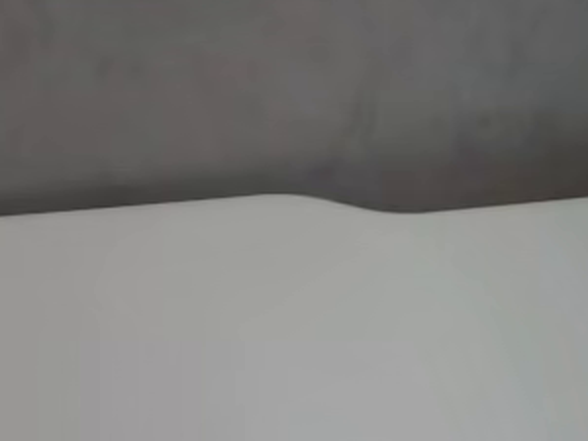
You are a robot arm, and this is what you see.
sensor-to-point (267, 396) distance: 39.5 cm.
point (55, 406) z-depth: 39.5 cm.
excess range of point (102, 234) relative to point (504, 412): 7.3 cm.
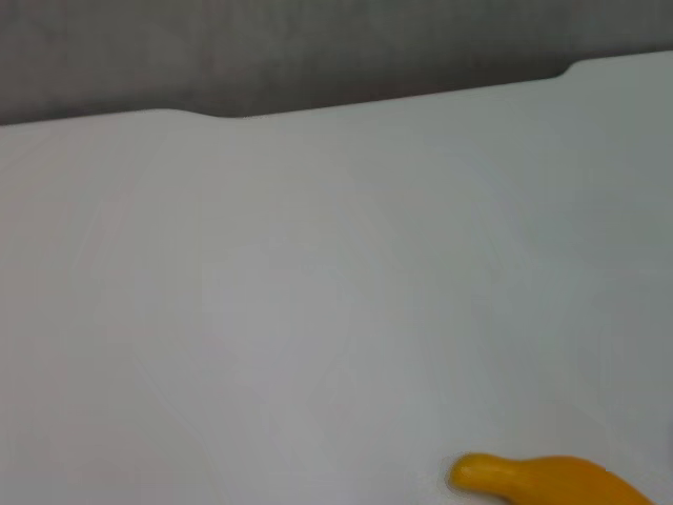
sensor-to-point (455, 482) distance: 27.0 cm.
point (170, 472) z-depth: 27.5 cm.
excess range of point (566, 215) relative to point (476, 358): 8.6 cm.
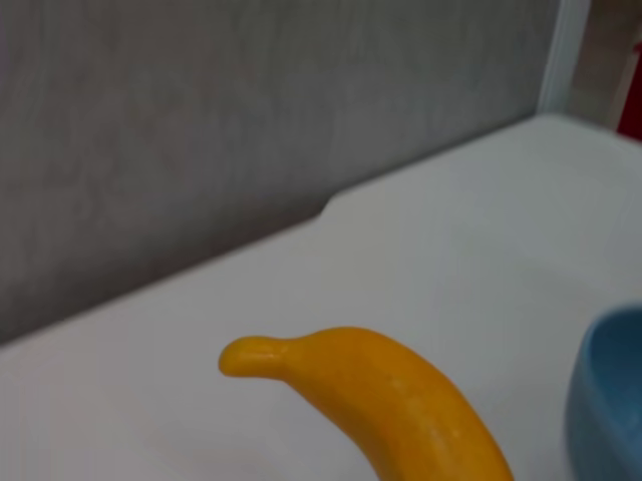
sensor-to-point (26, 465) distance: 35.5 cm.
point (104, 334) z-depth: 44.2 cm.
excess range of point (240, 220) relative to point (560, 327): 10.3 cm.
